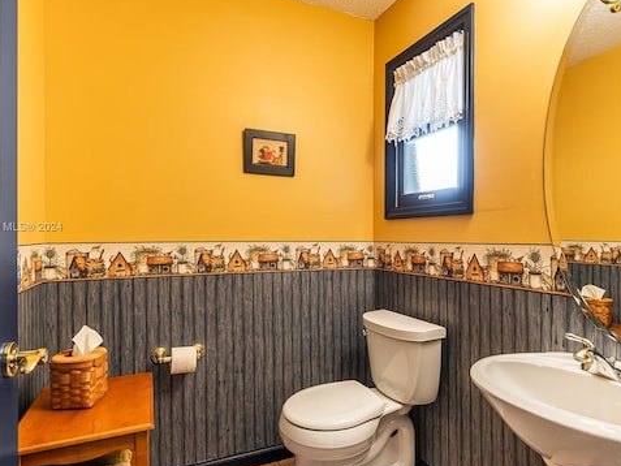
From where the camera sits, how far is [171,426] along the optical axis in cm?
179

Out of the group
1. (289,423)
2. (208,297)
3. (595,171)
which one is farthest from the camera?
(208,297)

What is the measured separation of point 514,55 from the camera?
4.49ft

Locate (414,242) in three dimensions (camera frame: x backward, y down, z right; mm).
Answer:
(-1897, 50, 542)

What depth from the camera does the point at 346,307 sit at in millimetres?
2148

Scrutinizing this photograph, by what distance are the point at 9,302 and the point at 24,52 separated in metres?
1.04

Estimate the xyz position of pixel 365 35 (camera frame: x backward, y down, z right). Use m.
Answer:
(-2.20, -1.20, 0.33)

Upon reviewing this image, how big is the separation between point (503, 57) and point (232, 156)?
129 cm

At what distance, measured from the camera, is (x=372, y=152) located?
7.32 ft

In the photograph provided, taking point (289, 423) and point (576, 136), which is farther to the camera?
point (289, 423)

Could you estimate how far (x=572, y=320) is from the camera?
1210 mm

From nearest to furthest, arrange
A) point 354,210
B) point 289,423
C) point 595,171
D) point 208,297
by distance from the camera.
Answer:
point 595,171 → point 289,423 → point 208,297 → point 354,210

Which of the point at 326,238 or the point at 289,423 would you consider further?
the point at 326,238

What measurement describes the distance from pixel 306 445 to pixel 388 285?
0.96m

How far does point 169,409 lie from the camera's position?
5.86 ft

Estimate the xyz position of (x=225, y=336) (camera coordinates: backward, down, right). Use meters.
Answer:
(-1.89, 0.53, -0.44)

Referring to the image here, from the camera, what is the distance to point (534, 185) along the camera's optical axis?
4.31ft

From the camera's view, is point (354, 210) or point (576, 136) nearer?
point (576, 136)

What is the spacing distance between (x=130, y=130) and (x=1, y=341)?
1.21 m

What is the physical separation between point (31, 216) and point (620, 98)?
2058 mm

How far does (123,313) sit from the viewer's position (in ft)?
5.63

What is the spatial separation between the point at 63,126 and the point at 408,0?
1812 mm

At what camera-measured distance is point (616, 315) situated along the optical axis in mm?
1100
